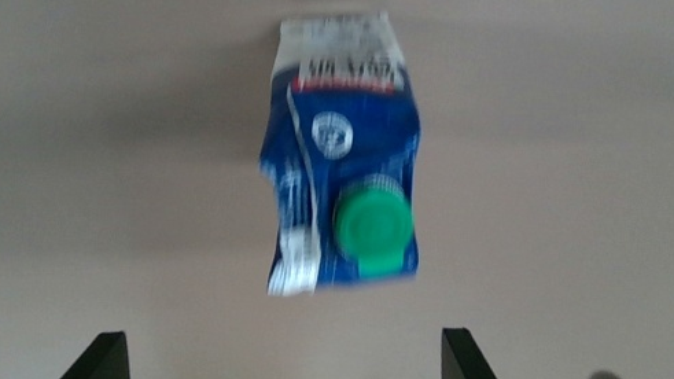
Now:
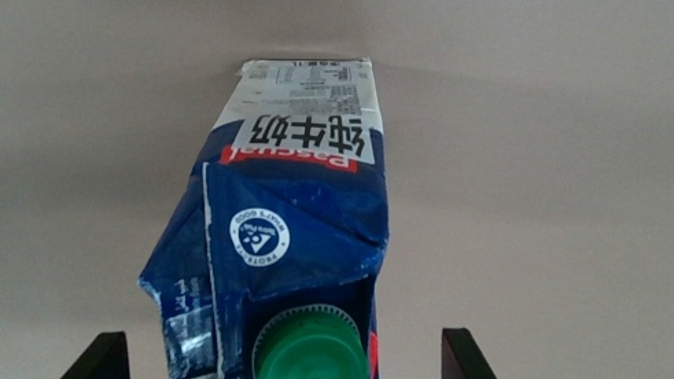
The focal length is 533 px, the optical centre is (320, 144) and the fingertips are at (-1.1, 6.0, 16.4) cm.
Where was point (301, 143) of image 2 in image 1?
[349, 74]
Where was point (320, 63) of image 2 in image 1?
[346, 19]
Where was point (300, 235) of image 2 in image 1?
[360, 130]
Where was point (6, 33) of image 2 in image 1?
[71, 9]
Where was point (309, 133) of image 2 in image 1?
[353, 67]
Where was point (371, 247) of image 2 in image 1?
[409, 136]
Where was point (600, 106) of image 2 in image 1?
[582, 40]
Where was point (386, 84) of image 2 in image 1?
[401, 34]
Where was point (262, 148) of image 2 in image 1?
[322, 80]
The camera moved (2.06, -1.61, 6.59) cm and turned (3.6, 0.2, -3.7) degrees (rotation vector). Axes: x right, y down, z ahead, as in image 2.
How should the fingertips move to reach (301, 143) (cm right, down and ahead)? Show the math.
In image 1: (349, 74)
Lens distortion: small
Corrected for the turn = (349, 74) rotated by (-3.6, -0.2, 3.7) degrees = (350, 110)
Disparity in x = 350 - 301 = 49 px
Pixels from centre = 350 - 320 = 30 px
Depth = (focal length * move right - pixels from centre * move ahead) / disparity = (533 * 2.06 - 30 * 6.59) / 49 = (1097.98 - 197.7) / 49 = 900.28 / 49 = 18.4 cm
Right of the camera = (x - centre x) * depth / focal length = (301 - 320) * 18.4 / 533 = -0.7 cm
Down from the camera = (y - centre y) * depth / focal length = (143 - 144) * 18.4 / 533 = 0.0 cm
From the fingertips = (right, down, depth) - fingertips = (-0.7, 0.0, 18.4) - (-1.1, 6.0, 16.4) = (0.4, -6.0, 2.0) cm
Between the fingers? no
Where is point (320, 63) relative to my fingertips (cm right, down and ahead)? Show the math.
In image 1: (346, 19)
Lens distortion: small
Corrected for the turn = (346, 19) rotated by (-3.6, -0.2, 3.7) degrees = (351, 56)
Disparity in x = 351 - 320 = 31 px
Pixels from centre = 351 - 320 = 31 px
Depth = (focal length * move right - pixels from centre * move ahead) / disparity = (533 * 2.06 - 31 * 6.59) / 31 = (1097.98 - 204.29) / 31 = 893.69 / 31 = 28.8 cm
Right of the camera = (x - centre x) * depth / focal length = (320 - 320) * 28.8 / 533 = 0.0 cm
Down from the camera = (y - centre y) * depth / focal length = (63 - 144) * 28.8 / 533 = -4.4 cm
From the fingertips = (right, down, depth) - fingertips = (0.0, -4.4, 28.8) - (-1.1, 6.0, 16.4) = (1.1, -10.4, 12.4) cm
Between the fingers? no
